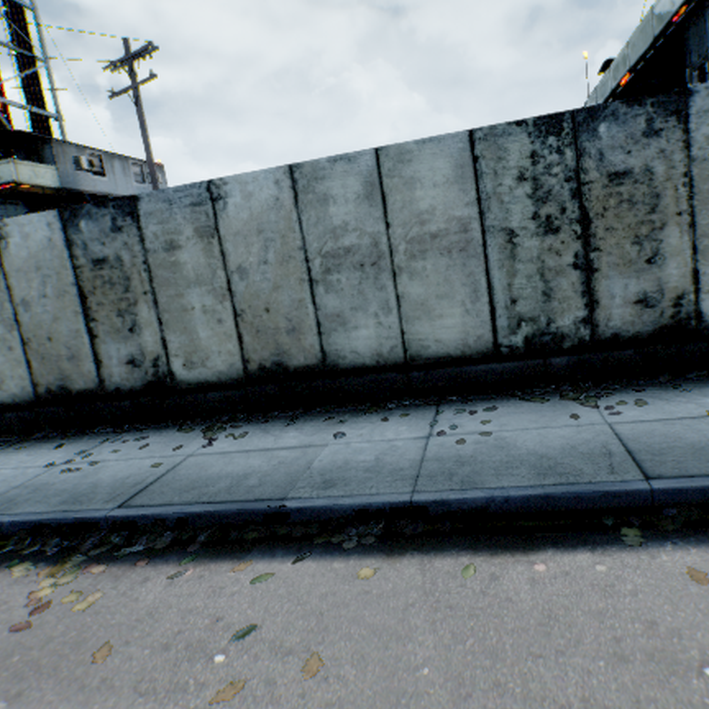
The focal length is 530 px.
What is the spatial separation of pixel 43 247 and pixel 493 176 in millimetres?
6756

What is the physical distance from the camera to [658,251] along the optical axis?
618cm

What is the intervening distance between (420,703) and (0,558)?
14.3ft

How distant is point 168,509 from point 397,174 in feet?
15.6

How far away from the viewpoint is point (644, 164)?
6026 millimetres

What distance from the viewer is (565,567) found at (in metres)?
3.48

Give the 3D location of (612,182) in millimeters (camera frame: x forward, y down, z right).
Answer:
(6151, -2102, 3172)

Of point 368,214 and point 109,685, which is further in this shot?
point 368,214

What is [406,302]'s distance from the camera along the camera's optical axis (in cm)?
708

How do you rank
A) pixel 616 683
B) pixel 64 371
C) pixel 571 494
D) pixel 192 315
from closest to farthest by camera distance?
pixel 616 683 → pixel 571 494 → pixel 192 315 → pixel 64 371

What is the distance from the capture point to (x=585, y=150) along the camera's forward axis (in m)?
6.15

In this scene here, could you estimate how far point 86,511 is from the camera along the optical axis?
5.37m

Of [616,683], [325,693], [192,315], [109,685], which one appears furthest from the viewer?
[192,315]

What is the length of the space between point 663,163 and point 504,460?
13.6ft

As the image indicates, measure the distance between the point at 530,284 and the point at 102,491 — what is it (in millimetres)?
5555

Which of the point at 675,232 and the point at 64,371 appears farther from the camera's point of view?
the point at 64,371

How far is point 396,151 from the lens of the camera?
6706 mm

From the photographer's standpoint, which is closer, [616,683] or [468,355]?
[616,683]

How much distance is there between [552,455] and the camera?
477 centimetres

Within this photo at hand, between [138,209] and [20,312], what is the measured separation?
8.90 ft

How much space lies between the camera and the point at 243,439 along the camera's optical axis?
22.6ft

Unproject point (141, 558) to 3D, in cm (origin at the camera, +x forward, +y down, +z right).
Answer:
(464, 172, -178)

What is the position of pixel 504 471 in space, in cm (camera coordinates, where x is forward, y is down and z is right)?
(460, 103, 134)
